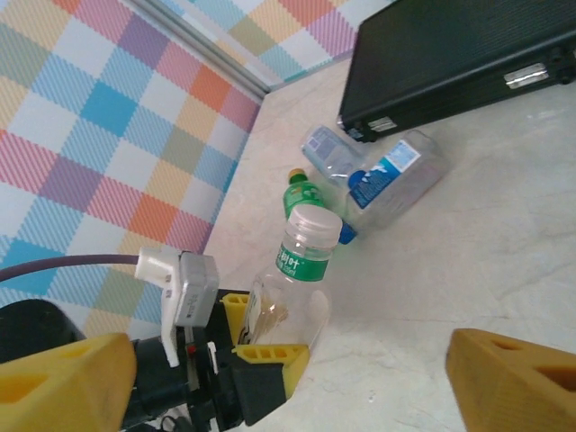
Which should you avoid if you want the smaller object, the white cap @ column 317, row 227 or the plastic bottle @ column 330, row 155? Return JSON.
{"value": "the plastic bottle"}

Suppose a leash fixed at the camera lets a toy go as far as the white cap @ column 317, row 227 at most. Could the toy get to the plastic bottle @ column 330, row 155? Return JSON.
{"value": "no"}

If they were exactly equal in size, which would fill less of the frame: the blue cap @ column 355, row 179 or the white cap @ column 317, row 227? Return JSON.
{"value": "the blue cap"}

